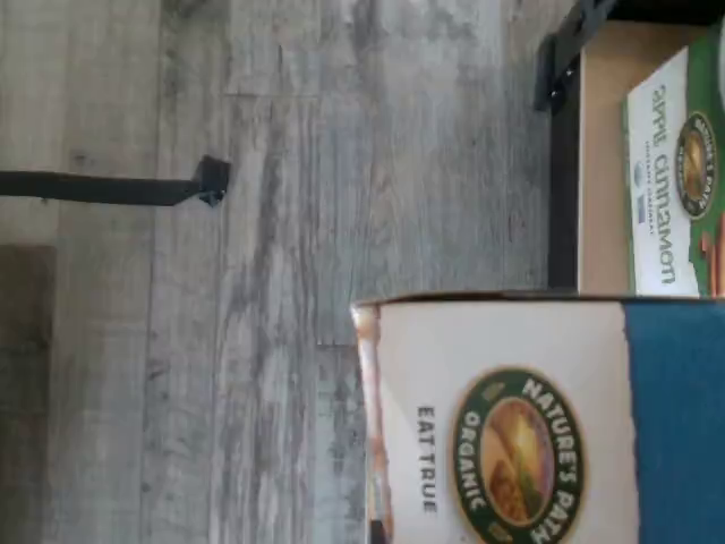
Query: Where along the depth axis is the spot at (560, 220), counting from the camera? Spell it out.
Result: Forty-five centimetres
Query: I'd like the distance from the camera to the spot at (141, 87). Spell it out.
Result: Forty-nine centimetres
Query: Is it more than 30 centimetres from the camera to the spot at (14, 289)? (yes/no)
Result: Yes
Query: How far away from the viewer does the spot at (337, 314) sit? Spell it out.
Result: Forty-eight centimetres
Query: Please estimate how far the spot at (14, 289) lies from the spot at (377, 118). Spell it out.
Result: Twenty-eight centimetres
